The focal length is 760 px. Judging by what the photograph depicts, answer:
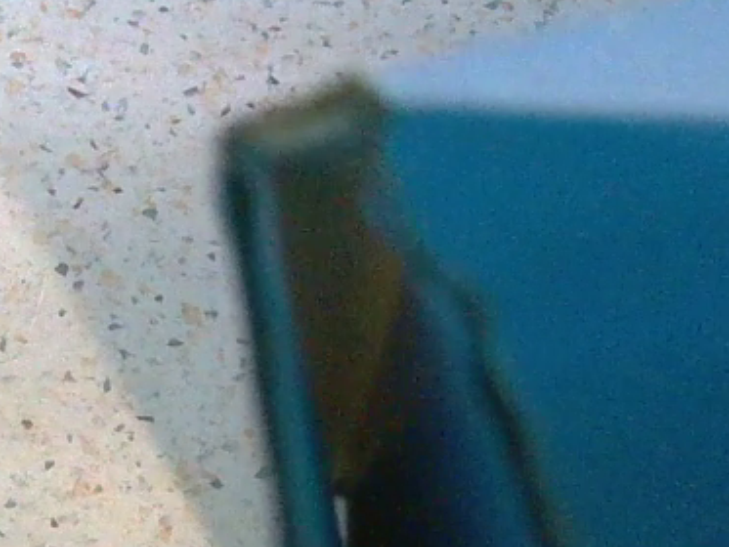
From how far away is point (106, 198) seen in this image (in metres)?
0.150

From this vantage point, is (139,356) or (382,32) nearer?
(139,356)

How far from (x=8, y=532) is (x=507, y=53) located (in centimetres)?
13.9

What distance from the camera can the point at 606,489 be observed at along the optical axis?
0.140 meters

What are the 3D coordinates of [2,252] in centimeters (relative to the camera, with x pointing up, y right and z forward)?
(0.4, -6.9, 14.5)

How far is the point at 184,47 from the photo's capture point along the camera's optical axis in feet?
0.530

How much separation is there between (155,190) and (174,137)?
0.012 meters

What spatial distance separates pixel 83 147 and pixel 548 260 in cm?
9.6

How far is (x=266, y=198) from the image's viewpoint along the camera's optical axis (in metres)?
0.153

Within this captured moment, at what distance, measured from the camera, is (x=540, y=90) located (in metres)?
0.169

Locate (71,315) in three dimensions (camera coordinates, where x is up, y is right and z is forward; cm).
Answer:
(-0.8, -5.6, 14.3)

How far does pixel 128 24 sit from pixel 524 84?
86 mm

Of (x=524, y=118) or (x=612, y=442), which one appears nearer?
(x=612, y=442)

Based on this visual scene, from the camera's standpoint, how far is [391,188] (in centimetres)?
15.7

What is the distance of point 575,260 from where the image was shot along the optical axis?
15.6 cm

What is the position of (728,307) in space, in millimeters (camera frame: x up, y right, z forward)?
(-7, 74, 155)

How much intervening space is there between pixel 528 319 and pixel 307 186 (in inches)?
2.02

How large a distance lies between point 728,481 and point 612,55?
0.095 metres

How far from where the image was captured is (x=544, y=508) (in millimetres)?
137

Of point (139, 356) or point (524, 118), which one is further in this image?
point (524, 118)

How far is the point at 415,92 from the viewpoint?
6.48 inches
